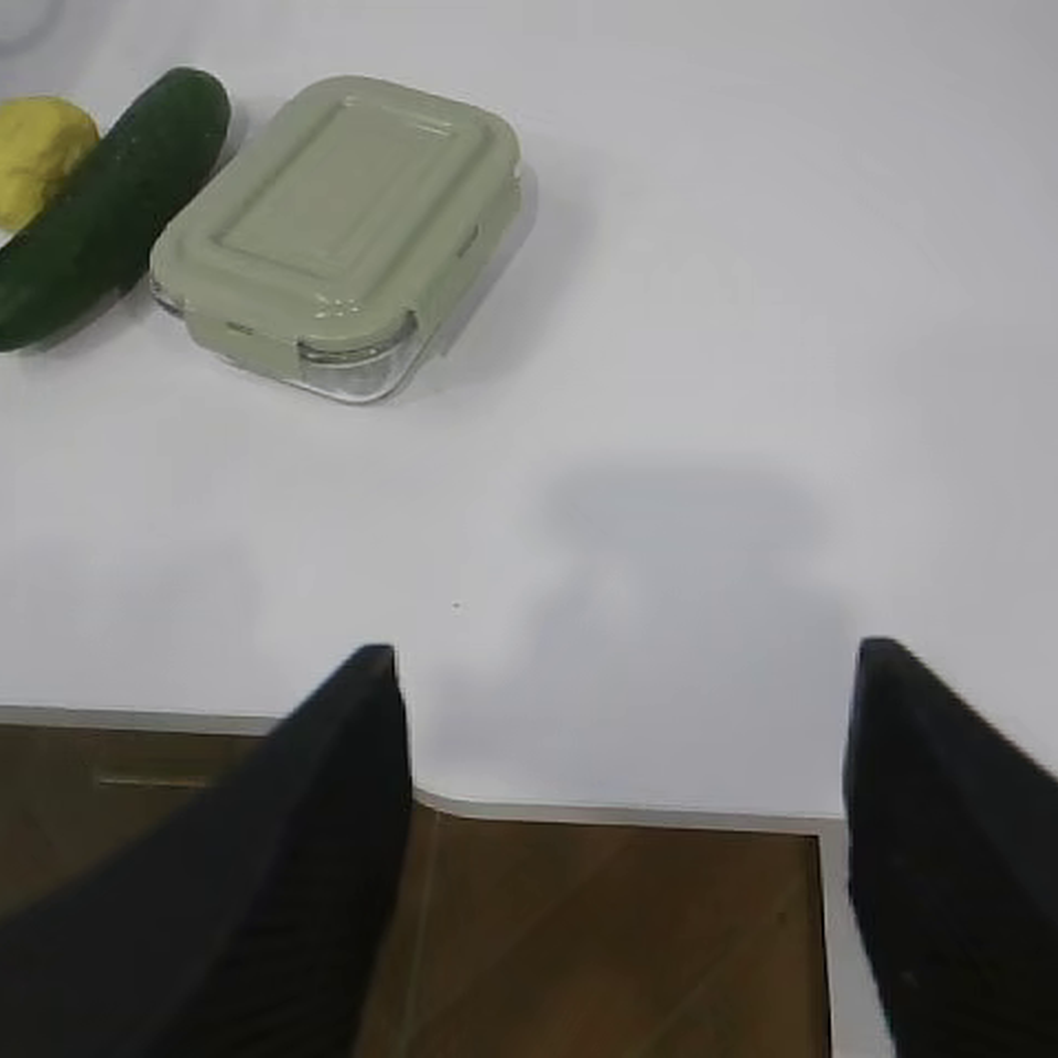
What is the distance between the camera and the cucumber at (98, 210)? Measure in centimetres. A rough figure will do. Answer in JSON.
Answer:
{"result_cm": 44}
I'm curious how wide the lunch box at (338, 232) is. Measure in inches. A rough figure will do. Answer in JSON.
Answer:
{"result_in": 5}
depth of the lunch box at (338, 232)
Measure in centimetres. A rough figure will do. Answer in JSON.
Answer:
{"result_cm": 40}
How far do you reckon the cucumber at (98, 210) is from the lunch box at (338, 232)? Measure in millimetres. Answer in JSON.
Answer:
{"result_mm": 113}
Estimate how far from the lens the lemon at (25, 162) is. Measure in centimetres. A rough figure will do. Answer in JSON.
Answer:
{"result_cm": 45}
